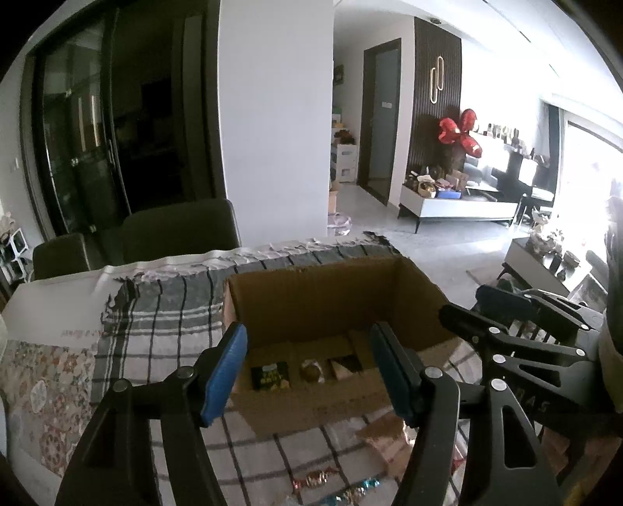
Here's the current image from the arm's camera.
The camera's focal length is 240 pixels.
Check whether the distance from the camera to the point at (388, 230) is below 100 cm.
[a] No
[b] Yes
[a] No
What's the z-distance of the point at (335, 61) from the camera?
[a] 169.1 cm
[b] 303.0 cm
[b] 303.0 cm
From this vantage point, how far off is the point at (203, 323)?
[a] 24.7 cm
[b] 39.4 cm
[b] 39.4 cm
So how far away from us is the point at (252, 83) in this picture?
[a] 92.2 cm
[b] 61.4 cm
[a] 92.2 cm
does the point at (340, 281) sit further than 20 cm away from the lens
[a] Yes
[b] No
[a] Yes
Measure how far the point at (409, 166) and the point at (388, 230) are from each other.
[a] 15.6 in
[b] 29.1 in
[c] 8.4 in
[b] 29.1 in
